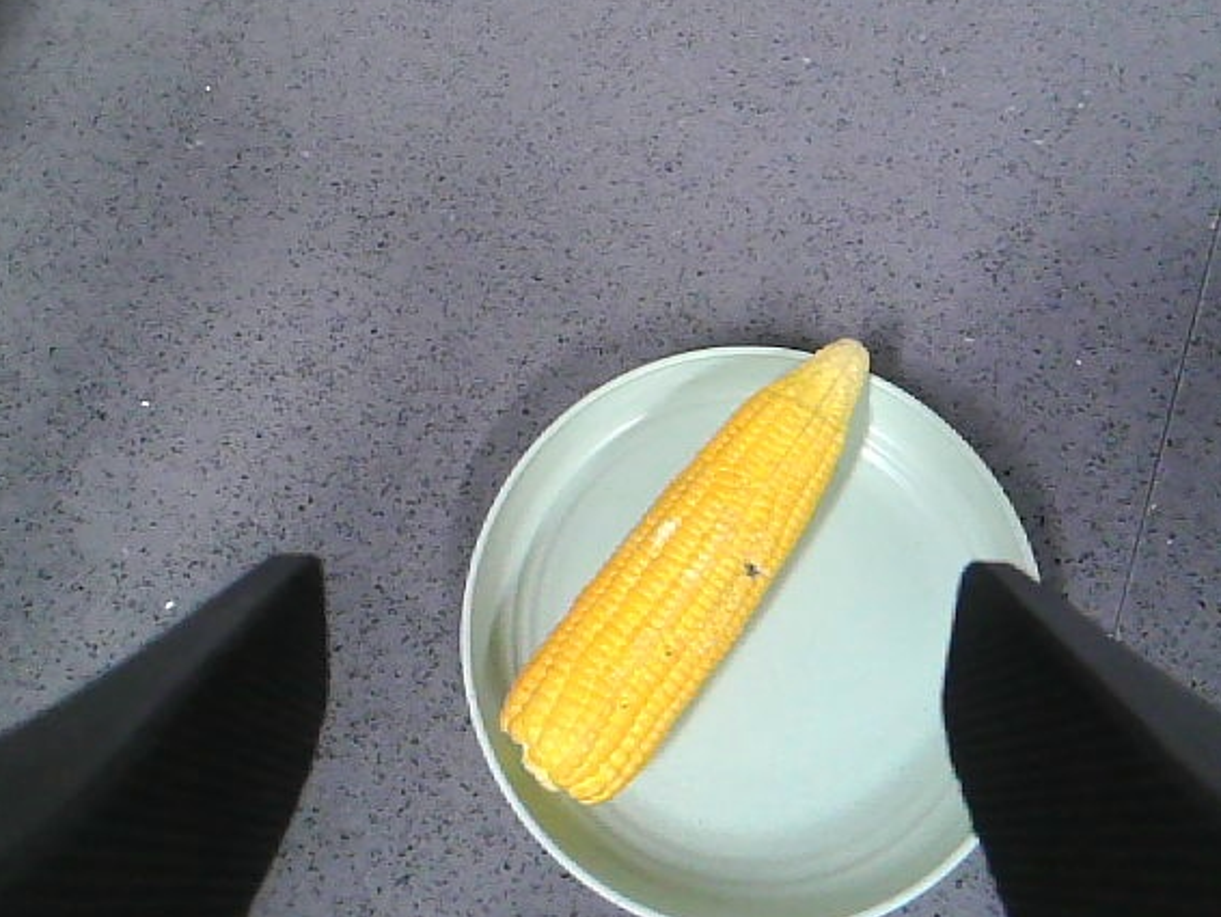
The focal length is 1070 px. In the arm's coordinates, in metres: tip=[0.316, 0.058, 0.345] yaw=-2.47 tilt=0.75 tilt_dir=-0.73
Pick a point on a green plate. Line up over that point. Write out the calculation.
Green plate: pixel (799, 801)
Going straight down, the gripper lands at: (749, 735)
Error right in the image ≈ 0.016 m
Error up in the image ≈ -0.020 m
Image right, in the arm's axes = (cos(yaw), sin(yaw)) = (cos(-2.47), sin(-2.47)) = (-0.783, -0.622)
Image up, in the arm's axes = (-sin(yaw), cos(yaw)) = (0.622, -0.783)
Move = error right · image right + error up · image up = 0.016 · (-0.783, -0.622) + (-0.020) · (0.622, -0.783) = (-0.025, 0.006) m
Target = tip + move = (0.316, 0.058) + (-0.025, 0.006) = (0.291, 0.064) m
Distance to move = √((-0.025)² + 0.006²) = 0.026 m
Lined up before moving (within 0.02 m)? 0.026 ≥ 0.02, so no
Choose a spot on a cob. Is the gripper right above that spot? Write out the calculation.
Cob: pixel (643, 635)
Going straight down, the gripper lands at: (749, 735)
Error right in the image ≈ -0.031 m
Error up in the image ≈ 0.027 m
Image right, in the arm's axes = (cos(yaw), sin(yaw)) = (cos(-2.47), sin(-2.47)) = (-0.783, -0.622)
Image up, in the arm's axes = (-sin(yaw), cos(yaw)) = (0.622, -0.783)
Move = error right · image right + error up · image up = -0.031 · (-0.783, -0.622) + 0.027 · (0.622, -0.783) = (0.041, -0.002) m
Target = tip + move = (0.316, 0.058) + (0.041, -0.002) = (0.357, 0.056) m
Distance to move = √(0.041² + (-0.002)²) = 0.041 m
Lined up (within 0.02 m)? 0.041 ≥ 0.02, so no
